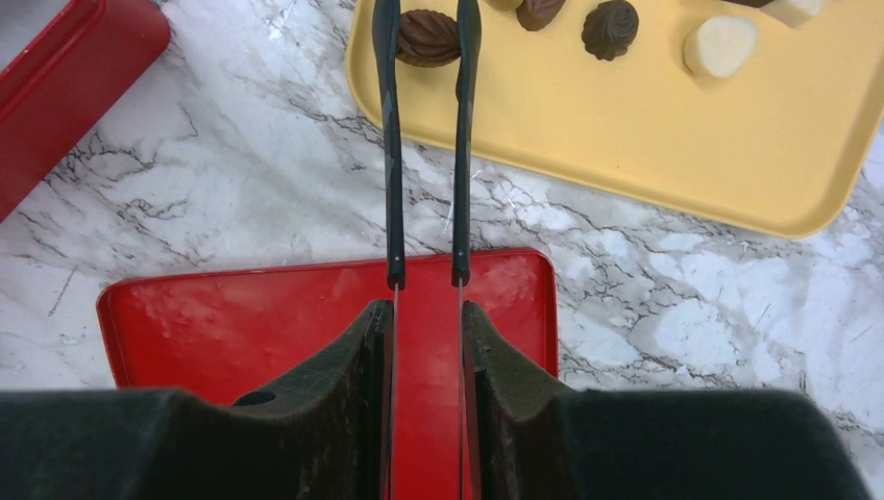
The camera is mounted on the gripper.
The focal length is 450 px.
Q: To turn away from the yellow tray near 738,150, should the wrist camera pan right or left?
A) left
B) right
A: A) left
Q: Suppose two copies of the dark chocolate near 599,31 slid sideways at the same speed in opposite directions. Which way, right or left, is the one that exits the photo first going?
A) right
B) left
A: A) right
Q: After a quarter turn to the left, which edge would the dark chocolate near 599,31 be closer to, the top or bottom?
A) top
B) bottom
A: A) top
